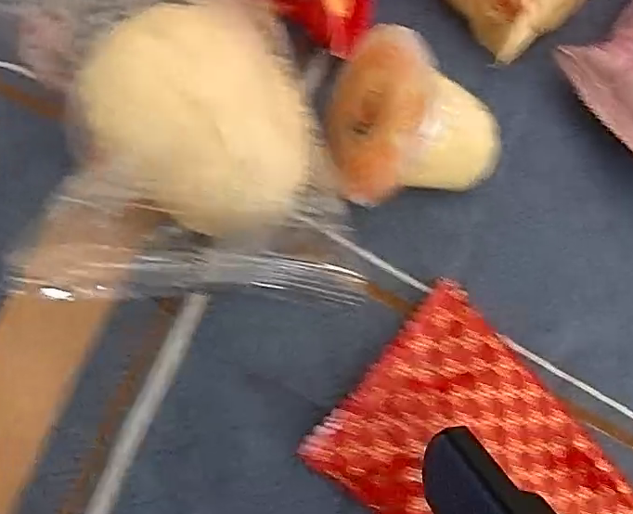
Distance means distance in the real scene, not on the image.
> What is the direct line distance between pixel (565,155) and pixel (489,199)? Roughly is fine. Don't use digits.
four centimetres
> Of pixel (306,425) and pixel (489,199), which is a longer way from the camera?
pixel (489,199)
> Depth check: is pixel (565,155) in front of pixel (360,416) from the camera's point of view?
no
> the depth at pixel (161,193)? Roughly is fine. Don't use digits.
eleven centimetres
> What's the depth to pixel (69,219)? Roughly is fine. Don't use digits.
fourteen centimetres
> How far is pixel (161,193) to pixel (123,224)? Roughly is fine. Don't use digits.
five centimetres
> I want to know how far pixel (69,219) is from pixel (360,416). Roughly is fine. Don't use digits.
nine centimetres
